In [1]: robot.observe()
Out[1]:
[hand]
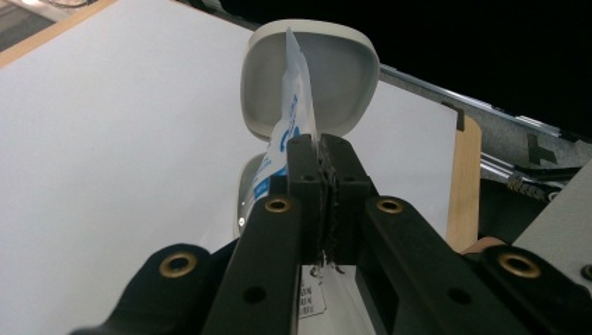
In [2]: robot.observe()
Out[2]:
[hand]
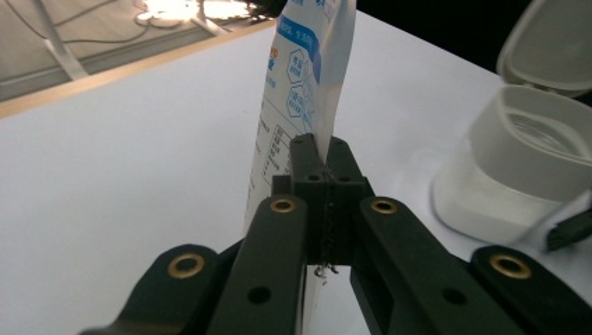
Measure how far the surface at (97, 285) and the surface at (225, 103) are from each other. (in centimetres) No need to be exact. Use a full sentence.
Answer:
A straight line from the surface at (97, 285) to the surface at (225, 103) would be 21 cm long.
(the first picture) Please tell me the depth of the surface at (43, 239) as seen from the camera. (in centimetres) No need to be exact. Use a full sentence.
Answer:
The camera sees the surface at (43, 239) at a depth of 24 cm.
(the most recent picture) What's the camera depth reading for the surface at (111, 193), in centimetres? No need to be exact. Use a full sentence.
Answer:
Looking through the camera, the surface at (111, 193) is about 24 cm away.
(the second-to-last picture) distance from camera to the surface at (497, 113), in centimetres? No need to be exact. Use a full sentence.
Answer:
The camera sees the surface at (497, 113) at a depth of 155 cm.
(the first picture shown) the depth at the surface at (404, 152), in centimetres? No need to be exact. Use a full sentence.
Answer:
In camera coordinates, the surface at (404, 152) has a depth of 36 cm.
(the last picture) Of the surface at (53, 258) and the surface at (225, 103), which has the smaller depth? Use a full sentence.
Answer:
The surface at (53, 258) and the surface at (225, 103) differ in depth, and the closer of them is the surface at (53, 258).
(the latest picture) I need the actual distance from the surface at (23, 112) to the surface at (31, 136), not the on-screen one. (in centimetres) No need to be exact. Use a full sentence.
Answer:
Going straight from the surface at (23, 112) to the surface at (31, 136) covers 4 cm.
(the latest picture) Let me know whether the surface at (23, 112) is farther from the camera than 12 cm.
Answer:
yep
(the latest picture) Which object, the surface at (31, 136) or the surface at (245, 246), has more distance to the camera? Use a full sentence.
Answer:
Between the surface at (245, 246) and the surface at (31, 136), the one that lies farther from the camera is the surface at (31, 136).
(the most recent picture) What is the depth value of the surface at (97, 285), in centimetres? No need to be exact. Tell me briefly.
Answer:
The surface at (97, 285) is at a depth of 19 cm.
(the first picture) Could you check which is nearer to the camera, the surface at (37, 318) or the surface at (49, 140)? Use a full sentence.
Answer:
Comparing the surface at (37, 318) and the surface at (49, 140), the smaller distance from the camera belongs to the surface at (37, 318).
